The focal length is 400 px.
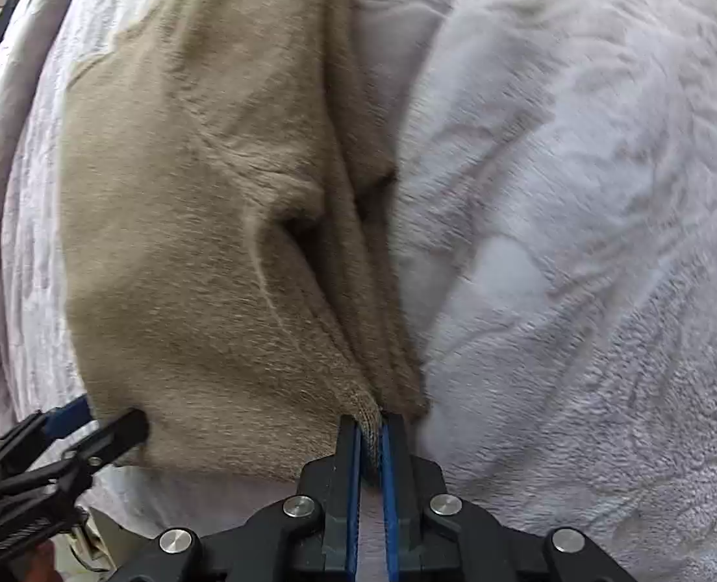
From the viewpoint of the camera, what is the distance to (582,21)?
8.6 cm

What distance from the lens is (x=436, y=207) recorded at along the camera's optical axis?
0.116 metres

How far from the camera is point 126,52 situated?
0.636ft

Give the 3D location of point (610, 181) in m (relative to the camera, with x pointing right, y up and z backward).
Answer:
(0.065, 0.030, -0.086)

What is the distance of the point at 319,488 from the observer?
0.275 ft

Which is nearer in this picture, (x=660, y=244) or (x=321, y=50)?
(x=660, y=244)

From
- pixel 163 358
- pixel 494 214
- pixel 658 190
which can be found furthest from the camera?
pixel 163 358

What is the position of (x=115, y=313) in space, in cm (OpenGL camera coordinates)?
(-11.6, -0.8, -16.6)

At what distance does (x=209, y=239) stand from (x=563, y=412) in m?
0.125

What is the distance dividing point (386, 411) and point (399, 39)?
0.127 m

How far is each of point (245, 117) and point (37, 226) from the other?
1.550 feet

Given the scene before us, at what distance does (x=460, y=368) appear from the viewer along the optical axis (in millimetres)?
114

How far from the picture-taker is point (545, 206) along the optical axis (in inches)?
3.82

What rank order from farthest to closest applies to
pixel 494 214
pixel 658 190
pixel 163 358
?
pixel 163 358 > pixel 494 214 > pixel 658 190

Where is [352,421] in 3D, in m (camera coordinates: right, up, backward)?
(-0.002, -0.039, -0.115)

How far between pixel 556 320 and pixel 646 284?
2.7cm

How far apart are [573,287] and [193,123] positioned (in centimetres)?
13.7

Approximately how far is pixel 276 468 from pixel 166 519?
18.1 centimetres

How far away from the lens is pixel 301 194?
4.24 inches

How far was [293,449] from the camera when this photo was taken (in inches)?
5.20

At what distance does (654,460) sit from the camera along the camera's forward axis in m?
0.079

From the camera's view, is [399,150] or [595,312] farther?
[399,150]

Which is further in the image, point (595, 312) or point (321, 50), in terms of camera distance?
point (321, 50)
